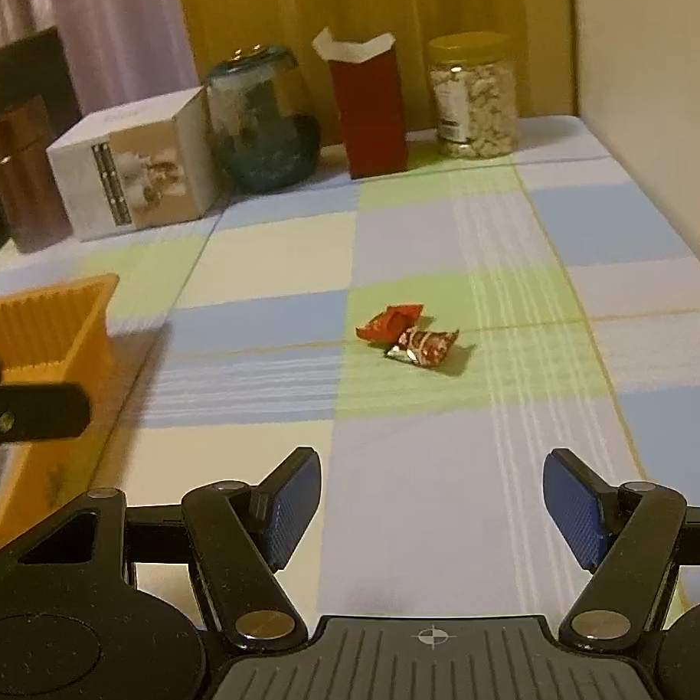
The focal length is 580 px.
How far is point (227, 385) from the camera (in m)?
0.397
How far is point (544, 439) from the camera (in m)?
0.324
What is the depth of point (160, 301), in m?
0.506
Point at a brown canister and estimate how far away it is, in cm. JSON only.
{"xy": [14, 139], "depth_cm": 56.9}
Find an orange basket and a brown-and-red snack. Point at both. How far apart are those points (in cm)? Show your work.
Orange basket: pixel (48, 333), depth ≈ 43.4 cm
Brown-and-red snack: pixel (384, 329), depth ≈ 39.8 cm
Offset in the image plane ≈ 31.2 cm
Depth offset = 43.4 - 39.8 = 3.6 cm
Straight-line distance = √(offset in the image plane² + depth offset²) = √(31.2² + 3.6²) = 31.4 cm
